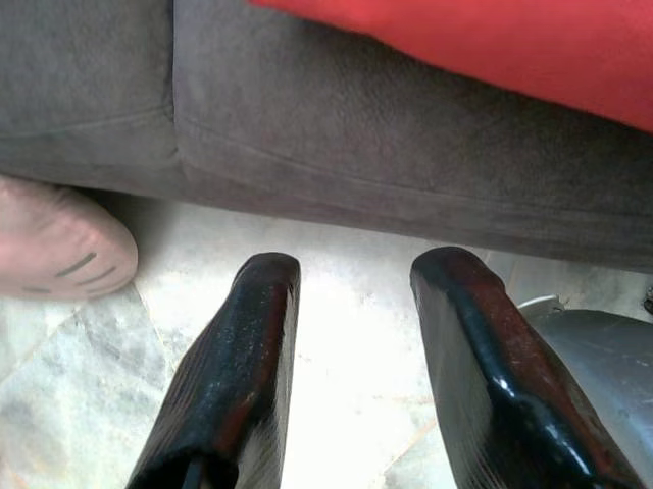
### Report the depth value at the spot at (x=205, y=236). Give it in cm.
72.9

### Say the depth of the spot at (x=58, y=19). Give it in cm.
29.8

### Measure the spot at (x=205, y=236) to the spot at (x=264, y=310), straight line. Give it in cm.
69.3

